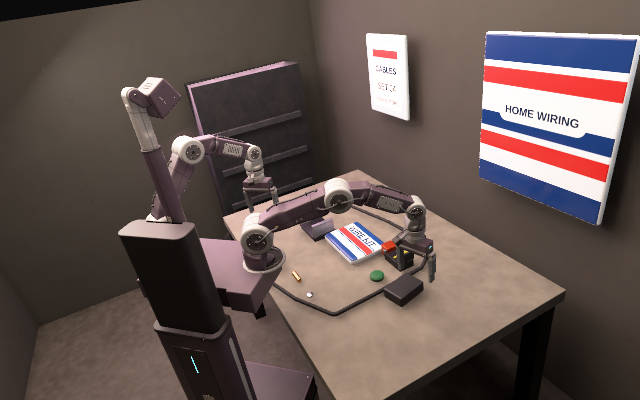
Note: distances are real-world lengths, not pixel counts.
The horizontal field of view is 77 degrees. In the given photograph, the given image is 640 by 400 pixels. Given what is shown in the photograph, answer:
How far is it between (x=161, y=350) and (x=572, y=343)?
2.166 meters

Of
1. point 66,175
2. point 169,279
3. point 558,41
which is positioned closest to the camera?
point 169,279

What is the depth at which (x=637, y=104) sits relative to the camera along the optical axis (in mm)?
1178

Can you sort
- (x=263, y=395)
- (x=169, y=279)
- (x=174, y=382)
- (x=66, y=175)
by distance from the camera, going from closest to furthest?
1. (x=169, y=279)
2. (x=263, y=395)
3. (x=174, y=382)
4. (x=66, y=175)

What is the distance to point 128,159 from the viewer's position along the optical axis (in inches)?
103.03

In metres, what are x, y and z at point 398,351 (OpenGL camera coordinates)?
(0.253, -0.489, -1.288)

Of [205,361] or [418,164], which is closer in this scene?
[205,361]

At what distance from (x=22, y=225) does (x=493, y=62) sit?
2.767m

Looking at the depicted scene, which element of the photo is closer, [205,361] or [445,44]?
[205,361]

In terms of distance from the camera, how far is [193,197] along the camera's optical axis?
2.913 metres

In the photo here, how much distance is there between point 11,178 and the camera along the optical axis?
2364mm

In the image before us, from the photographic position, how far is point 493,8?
4.918 ft

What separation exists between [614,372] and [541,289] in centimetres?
50.8

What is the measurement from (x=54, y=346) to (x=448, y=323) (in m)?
2.513

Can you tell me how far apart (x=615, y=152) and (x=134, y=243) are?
4.717 feet

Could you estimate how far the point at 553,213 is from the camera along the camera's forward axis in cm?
156.2

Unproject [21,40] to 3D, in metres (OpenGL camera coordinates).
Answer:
(-1.609, 0.860, -2.152)

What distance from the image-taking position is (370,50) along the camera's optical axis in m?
2.158

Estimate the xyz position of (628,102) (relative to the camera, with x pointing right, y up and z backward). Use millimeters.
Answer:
(879, 278, -1137)

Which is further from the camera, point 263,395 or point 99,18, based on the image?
point 99,18

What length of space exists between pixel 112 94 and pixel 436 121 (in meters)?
1.918

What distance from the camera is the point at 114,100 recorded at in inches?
96.67

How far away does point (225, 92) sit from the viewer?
251.3cm
